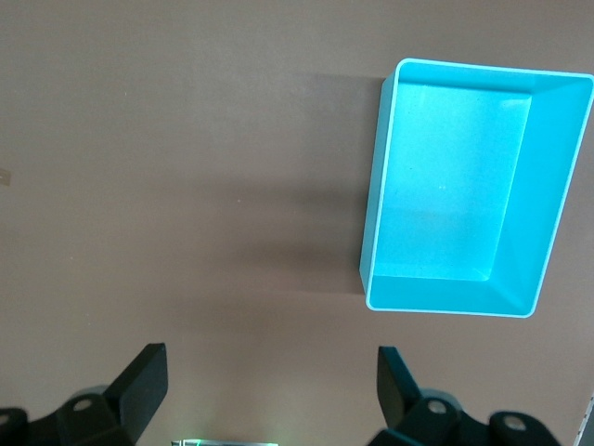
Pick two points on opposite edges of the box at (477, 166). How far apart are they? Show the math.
Physical span ~ 32.2 cm
Opposite edges: (460, 312), (489, 67)
Span in the image = sqrt((489 - 460)**2 + (312 - 67)**2) = 247 px
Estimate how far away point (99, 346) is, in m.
0.60
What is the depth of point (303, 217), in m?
0.56
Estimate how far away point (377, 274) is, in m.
0.58
